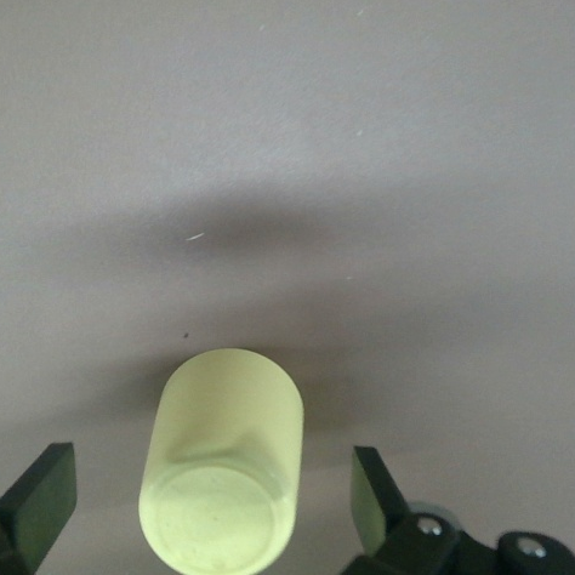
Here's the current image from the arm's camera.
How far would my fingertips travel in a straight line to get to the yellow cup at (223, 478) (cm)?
1 cm
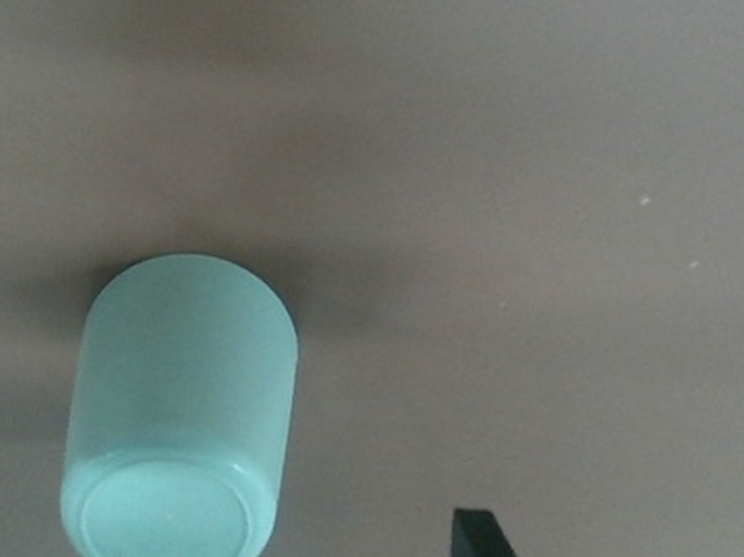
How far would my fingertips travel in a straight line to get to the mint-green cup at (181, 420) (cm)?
4 cm
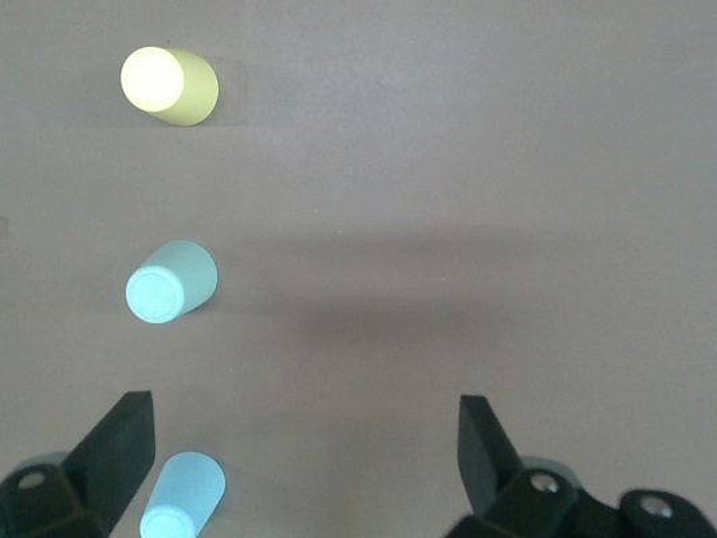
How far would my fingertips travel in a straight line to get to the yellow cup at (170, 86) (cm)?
36 cm
